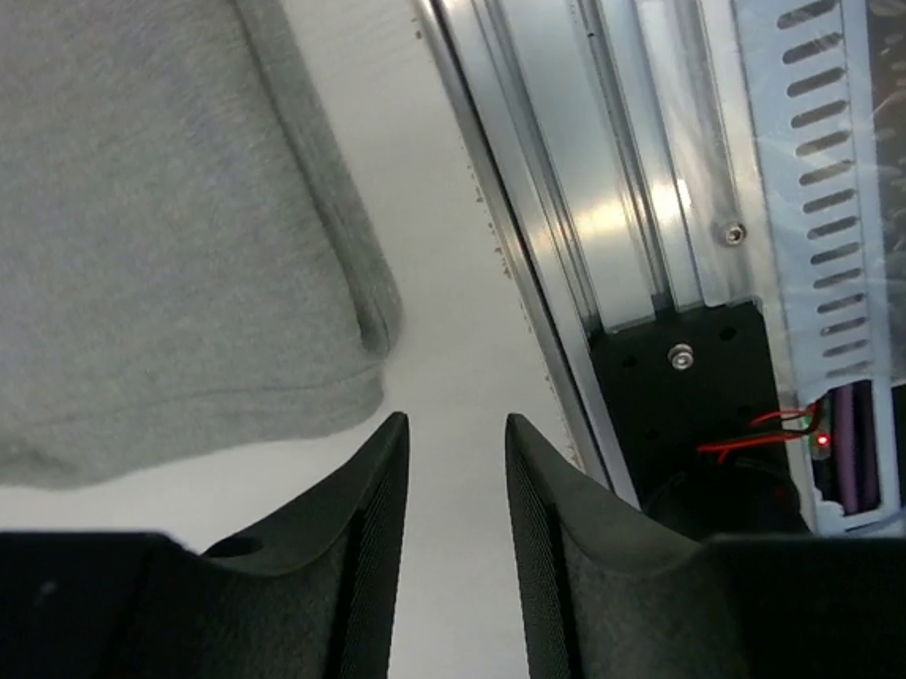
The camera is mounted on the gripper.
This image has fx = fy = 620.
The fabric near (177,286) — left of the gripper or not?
yes
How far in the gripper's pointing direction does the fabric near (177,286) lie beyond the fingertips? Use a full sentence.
The forward distance from the fingertips along the tool axis to the fabric near (177,286) is 10.1cm.
